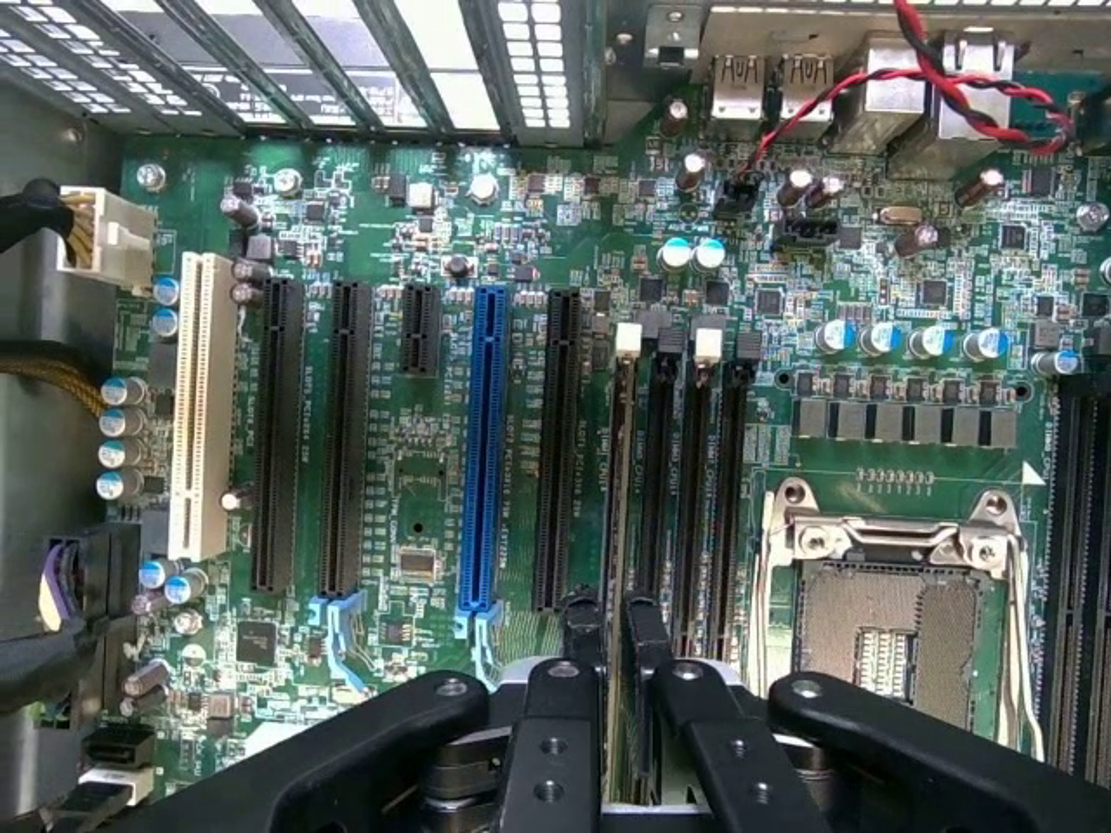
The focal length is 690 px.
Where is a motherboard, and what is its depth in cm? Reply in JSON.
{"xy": [453, 386], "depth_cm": 20.0}
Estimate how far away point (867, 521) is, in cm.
19.1
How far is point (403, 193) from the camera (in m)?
0.20
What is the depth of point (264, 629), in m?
0.20
